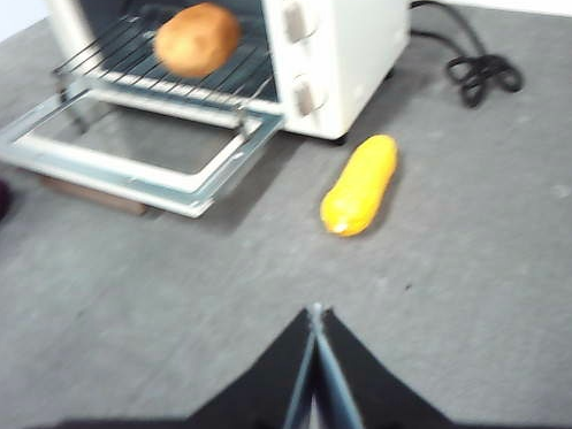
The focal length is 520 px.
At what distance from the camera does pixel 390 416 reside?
79 mm

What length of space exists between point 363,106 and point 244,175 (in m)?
0.148

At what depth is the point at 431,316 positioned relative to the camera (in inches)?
15.62

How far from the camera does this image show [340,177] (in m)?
0.480

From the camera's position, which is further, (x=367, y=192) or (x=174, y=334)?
(x=367, y=192)

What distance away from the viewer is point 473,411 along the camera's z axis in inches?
13.46

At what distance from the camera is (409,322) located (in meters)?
0.396

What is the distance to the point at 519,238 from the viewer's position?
437 mm

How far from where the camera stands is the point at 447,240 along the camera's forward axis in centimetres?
44.8

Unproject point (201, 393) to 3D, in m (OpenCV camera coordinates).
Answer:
(-0.061, 0.131, 0.382)

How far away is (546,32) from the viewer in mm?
670

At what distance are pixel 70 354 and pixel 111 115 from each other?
0.347 metres

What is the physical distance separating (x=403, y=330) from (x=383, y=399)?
32.2cm

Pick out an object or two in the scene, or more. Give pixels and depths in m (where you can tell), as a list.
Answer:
- cream-white oven (351,14): 0.472 m
- table (542,267): 0.412 m
- black cord (477,67)
- orange-brown potato (197,38): 0.506 m

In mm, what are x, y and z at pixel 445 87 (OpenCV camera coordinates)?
(191, -152, 613)

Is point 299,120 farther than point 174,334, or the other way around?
point 299,120

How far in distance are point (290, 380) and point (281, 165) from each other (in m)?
0.473
